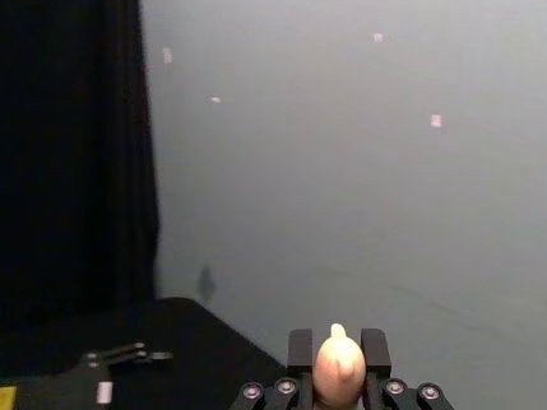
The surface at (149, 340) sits 798 millimeters from the camera.
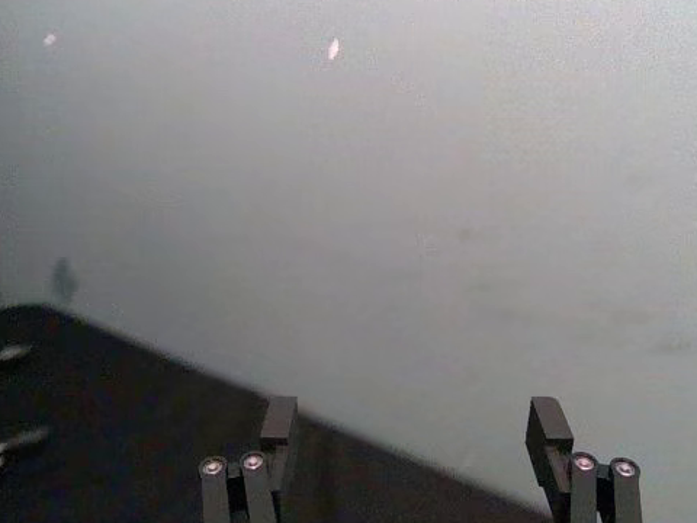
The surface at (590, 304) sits 404 millimeters from the camera.
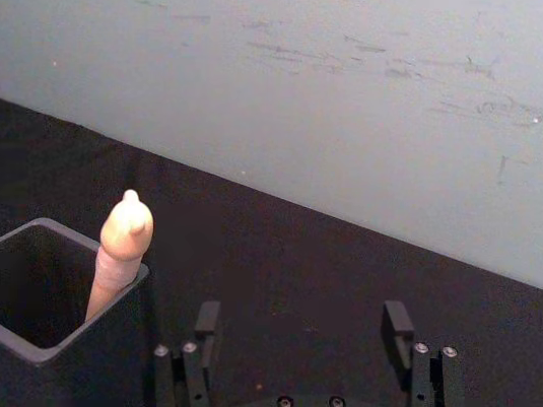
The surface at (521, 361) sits 301 millimeters from the camera.
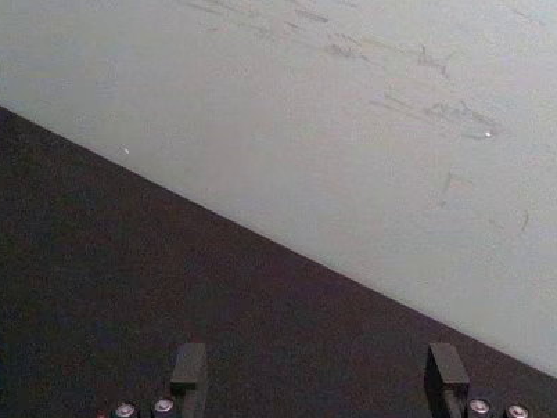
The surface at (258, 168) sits 444 millimeters from the camera.
